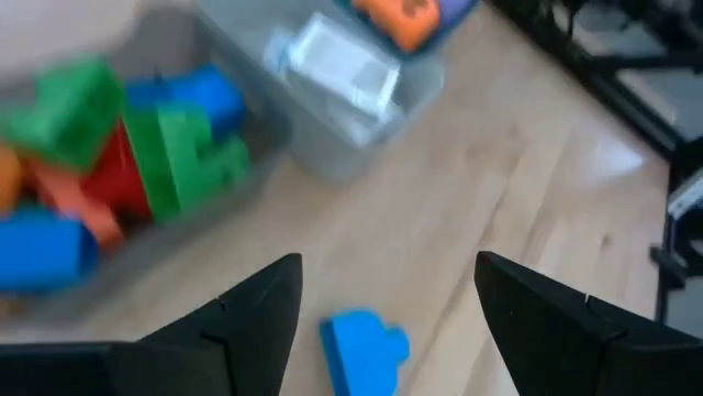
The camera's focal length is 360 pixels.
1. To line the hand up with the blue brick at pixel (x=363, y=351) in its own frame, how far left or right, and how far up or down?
Left: 0.2 inches; down: 5.0 inches.
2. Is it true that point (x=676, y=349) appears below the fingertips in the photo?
Yes.
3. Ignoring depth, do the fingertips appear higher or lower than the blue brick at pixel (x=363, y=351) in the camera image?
Higher.
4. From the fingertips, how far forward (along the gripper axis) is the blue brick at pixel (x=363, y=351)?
3.9 inches.
